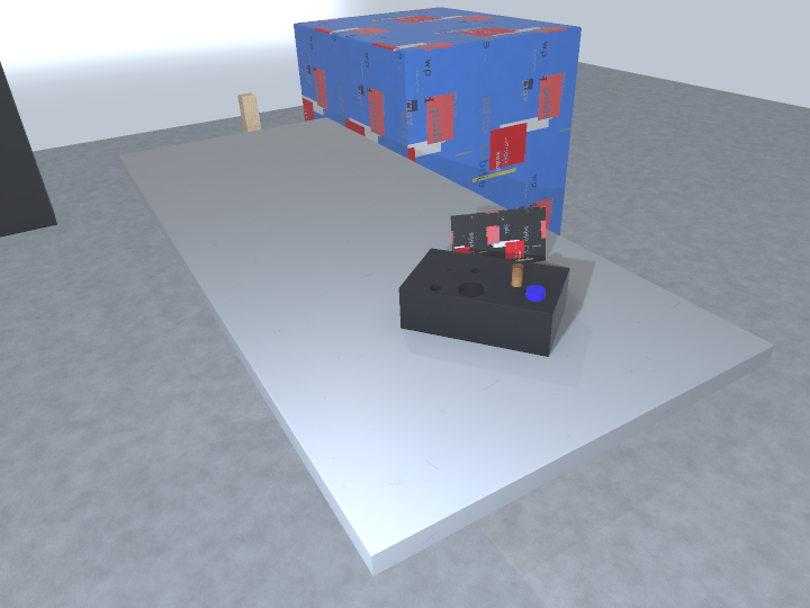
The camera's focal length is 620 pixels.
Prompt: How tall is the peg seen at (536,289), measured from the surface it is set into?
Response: Approx. 1 centimeter

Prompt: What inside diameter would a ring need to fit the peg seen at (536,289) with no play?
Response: Approx. 2 centimeters

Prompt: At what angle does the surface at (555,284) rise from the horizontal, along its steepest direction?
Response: Approx. 0 deg

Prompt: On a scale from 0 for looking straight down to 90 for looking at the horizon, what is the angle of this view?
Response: Approx. 59 deg

